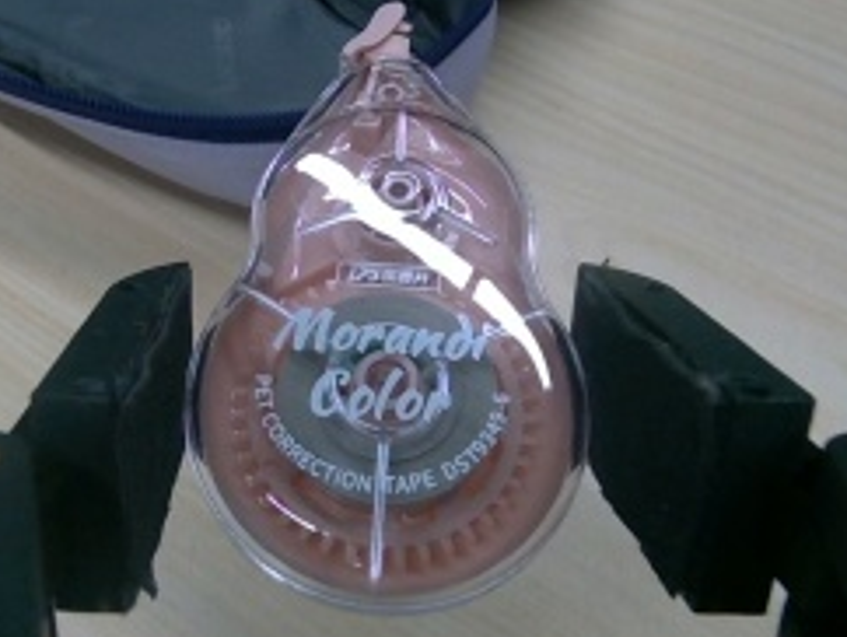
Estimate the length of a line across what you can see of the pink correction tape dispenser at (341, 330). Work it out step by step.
Actual size ≈ 4.3 cm
Edges: (195, 379), (534, 266)
Size in pixels = sqrt((534 - 195)^2 + (379 - 266)^2) = 357 px
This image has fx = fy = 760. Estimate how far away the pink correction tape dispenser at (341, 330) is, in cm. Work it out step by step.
Depth = focal length * actual size / size in pixels = 760 * 4.3 / 357 = 9.2 cm
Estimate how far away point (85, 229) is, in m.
0.23
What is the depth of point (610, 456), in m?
0.09
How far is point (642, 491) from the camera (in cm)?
8.2
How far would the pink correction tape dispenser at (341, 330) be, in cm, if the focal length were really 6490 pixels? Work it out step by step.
Depth = focal length * actual size / size in pixels = 6490 * 4.3 / 357 = 78.2 cm
